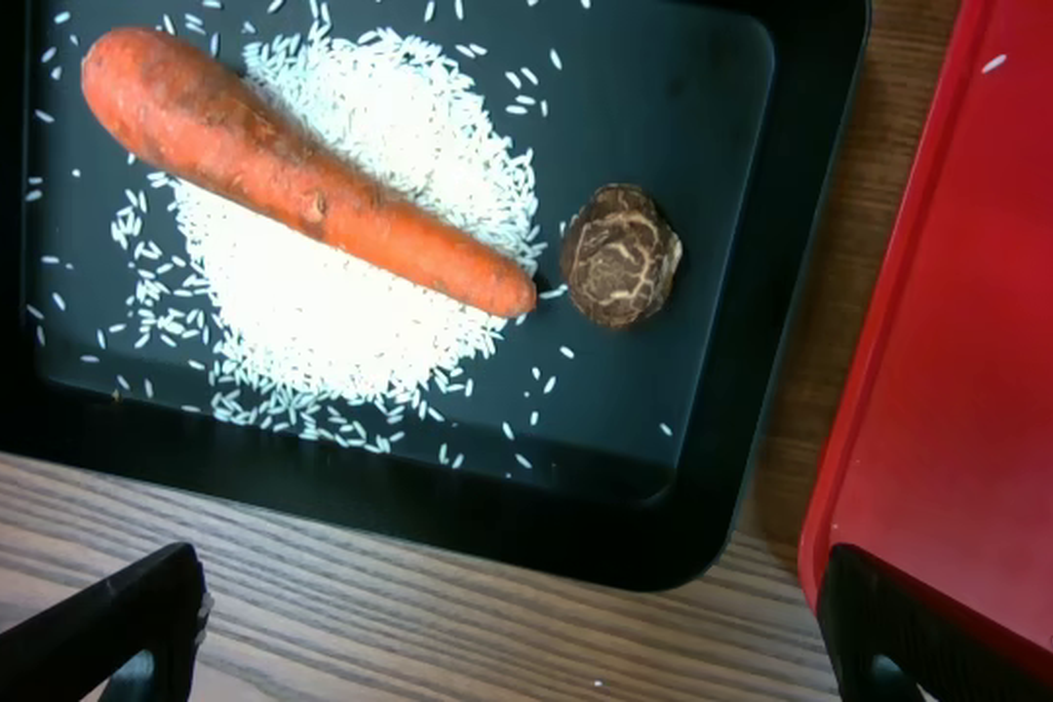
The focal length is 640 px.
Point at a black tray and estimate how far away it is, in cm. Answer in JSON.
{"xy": [704, 100], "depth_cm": 19.8}
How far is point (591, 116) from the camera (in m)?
0.201
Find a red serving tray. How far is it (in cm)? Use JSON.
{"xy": [977, 484], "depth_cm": 21.3}
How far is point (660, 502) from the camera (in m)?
0.221
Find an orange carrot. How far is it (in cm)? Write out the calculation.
Pixel: (172, 104)
Endpoints: (87, 58), (532, 305)
Size in pixels = √((532 − 87)² + (305 − 58)²) = 509 px
Real size ≈ 14.4 cm
Distance from the camera = focal length × real size / size in pixels = 640 × 14.4 / 509 = 18.1 cm
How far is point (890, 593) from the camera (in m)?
0.078
